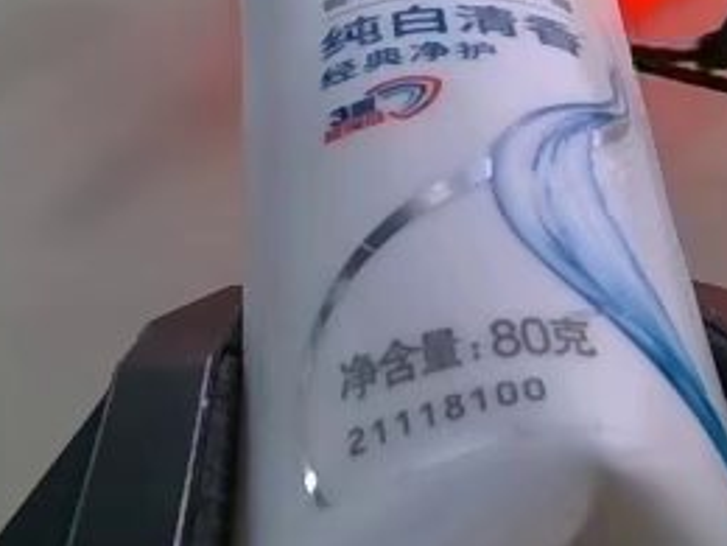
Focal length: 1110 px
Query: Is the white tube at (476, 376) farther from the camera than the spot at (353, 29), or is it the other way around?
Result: The spot at (353, 29).
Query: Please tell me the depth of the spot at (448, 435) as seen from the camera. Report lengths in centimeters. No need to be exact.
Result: Around 6 centimeters.
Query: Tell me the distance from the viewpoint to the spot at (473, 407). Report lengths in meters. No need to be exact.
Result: Around 0.06 meters.
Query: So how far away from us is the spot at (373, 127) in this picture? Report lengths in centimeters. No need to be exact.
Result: Around 8 centimeters.
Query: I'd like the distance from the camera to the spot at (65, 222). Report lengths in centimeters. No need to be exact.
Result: Around 22 centimeters.
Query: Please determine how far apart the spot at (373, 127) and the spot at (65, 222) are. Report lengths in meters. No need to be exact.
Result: Around 0.15 meters.
